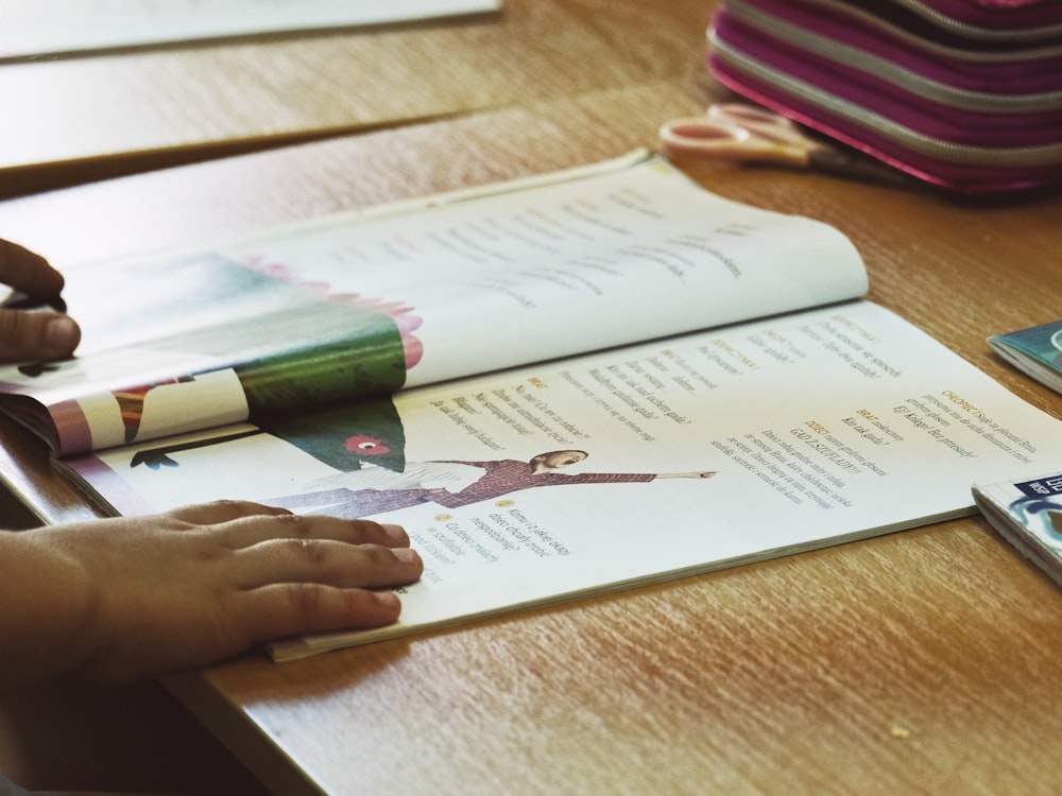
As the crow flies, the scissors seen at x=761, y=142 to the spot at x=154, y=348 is 0.322 m.
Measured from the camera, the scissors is 1.004 m away.
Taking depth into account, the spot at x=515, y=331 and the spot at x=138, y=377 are 0.142 m apart.
